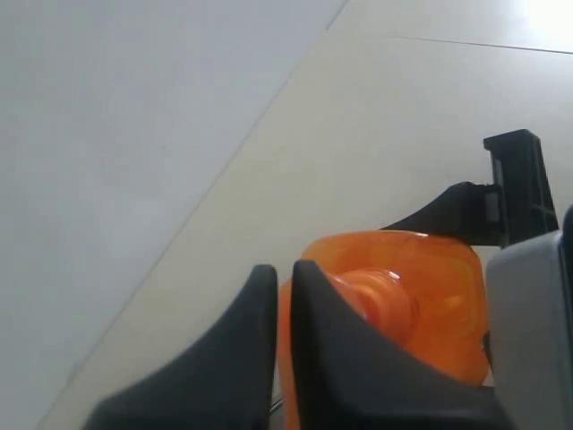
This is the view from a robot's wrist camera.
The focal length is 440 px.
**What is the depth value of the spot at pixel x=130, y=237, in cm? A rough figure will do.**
The depth is 45 centimetres.

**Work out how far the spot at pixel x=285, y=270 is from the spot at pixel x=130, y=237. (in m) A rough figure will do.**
About 0.16 metres.

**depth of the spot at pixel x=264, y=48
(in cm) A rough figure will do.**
About 57 centimetres.

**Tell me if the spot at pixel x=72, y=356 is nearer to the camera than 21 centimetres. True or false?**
False.

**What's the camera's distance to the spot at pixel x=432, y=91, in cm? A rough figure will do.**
I'd say 57 centimetres.

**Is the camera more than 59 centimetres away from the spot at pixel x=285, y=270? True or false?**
False.

